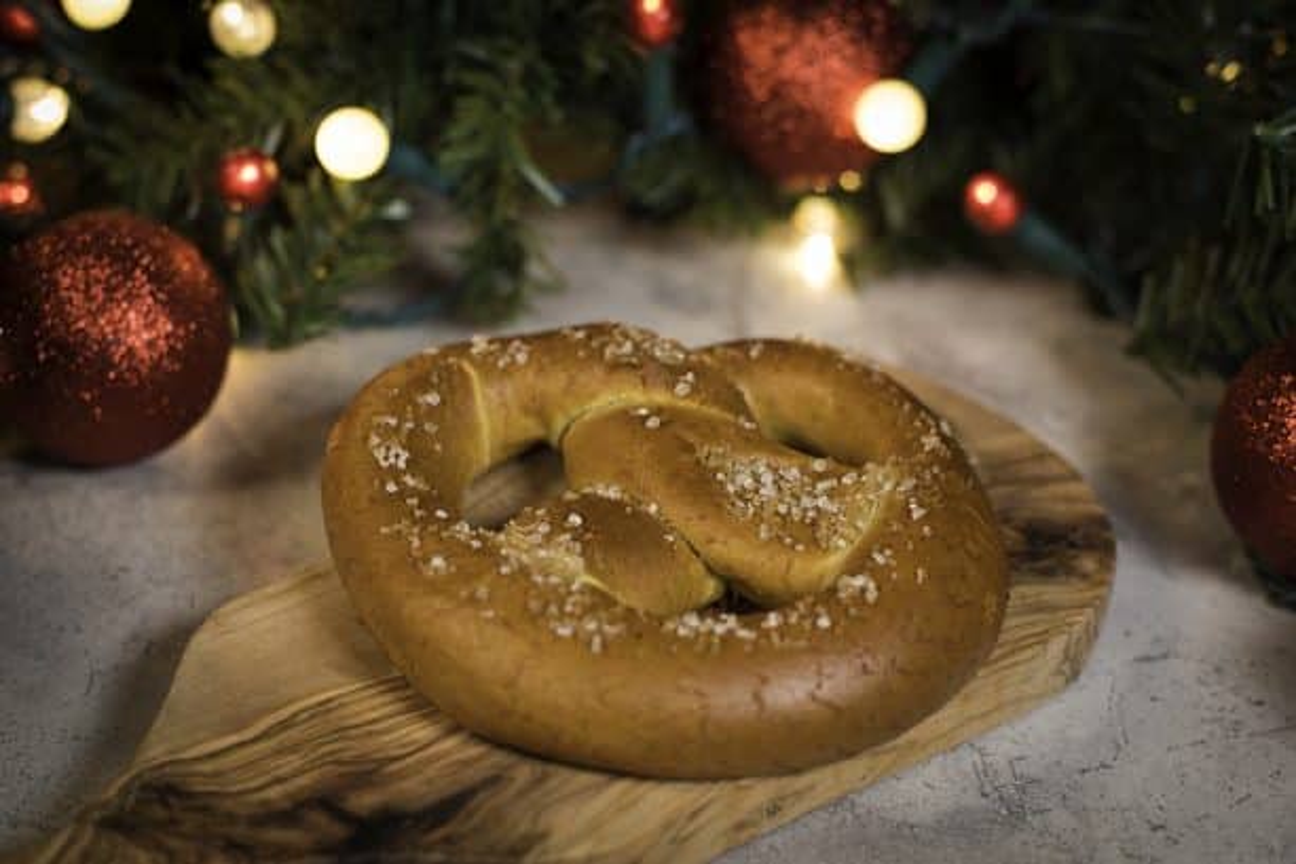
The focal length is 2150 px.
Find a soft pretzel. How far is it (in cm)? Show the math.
Pixel: (667, 552)
Endpoints: (324, 501), (1003, 596)
Size in the image = sqrt((1003 - 324)**2 + (596 - 501)**2) = 686 px
Physical size ~ 15.5 cm
Depth = focal length * physical size / size in the image = 2150 * 15.5 / 686 = 48.6 cm
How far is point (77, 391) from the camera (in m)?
0.533
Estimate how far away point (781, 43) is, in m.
0.594
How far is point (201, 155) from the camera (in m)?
0.592
